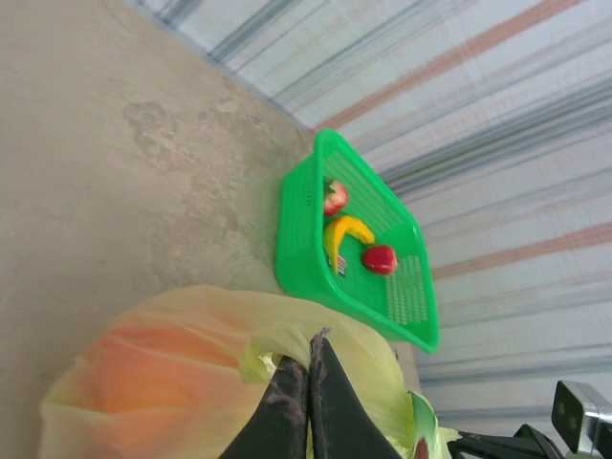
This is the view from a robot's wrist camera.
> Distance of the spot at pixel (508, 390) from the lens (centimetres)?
approx. 72.3 centimetres
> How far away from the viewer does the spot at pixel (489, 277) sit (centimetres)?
approx. 79.1 centimetres
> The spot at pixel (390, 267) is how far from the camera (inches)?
approx. 27.3 inches
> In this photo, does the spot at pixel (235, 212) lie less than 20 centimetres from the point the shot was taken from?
no
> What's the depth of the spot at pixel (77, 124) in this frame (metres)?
approx. 0.331 metres
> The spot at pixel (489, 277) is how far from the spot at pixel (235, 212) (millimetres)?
approx. 595 millimetres
